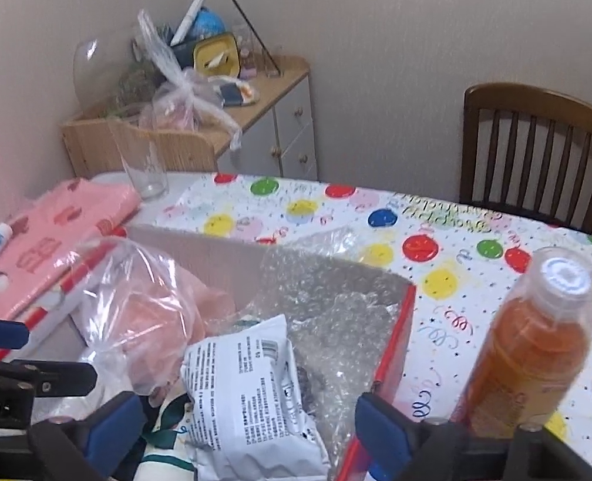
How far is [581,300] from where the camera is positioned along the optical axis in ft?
0.610

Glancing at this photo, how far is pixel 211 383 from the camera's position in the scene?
0.242 meters

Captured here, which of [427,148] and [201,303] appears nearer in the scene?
[201,303]

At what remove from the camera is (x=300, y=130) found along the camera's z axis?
1.158 metres

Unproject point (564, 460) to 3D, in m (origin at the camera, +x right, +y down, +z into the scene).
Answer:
(0.056, 0.042, 0.069)

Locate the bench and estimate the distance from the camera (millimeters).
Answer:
(544, 153), 1075 millimeters

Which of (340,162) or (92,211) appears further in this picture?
(340,162)

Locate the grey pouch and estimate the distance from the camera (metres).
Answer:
(255, 414), 0.221 metres

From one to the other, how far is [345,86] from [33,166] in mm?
838

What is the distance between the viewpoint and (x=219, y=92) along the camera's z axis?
90.7 cm

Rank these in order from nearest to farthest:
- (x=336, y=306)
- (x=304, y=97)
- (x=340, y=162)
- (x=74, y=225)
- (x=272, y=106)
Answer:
(x=336, y=306)
(x=74, y=225)
(x=272, y=106)
(x=304, y=97)
(x=340, y=162)

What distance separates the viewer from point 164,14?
3.462 ft

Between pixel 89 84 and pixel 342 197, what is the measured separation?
54.3 centimetres

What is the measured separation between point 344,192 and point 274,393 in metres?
0.435

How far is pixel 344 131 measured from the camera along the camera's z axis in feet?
4.182

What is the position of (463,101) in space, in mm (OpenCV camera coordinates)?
(460, -390, 1103)

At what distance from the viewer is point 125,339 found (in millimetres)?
317

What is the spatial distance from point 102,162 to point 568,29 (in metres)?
1.158

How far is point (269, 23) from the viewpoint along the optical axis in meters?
1.136
